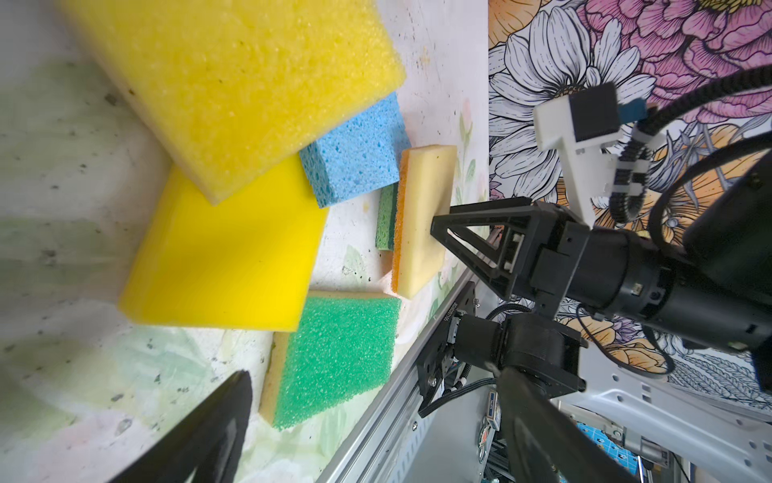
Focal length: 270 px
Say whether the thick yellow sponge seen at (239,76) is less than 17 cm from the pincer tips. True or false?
true
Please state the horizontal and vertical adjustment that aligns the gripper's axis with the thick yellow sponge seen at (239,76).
left 4.8 cm and up 9.1 cm
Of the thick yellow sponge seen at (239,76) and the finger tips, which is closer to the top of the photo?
the thick yellow sponge seen at (239,76)
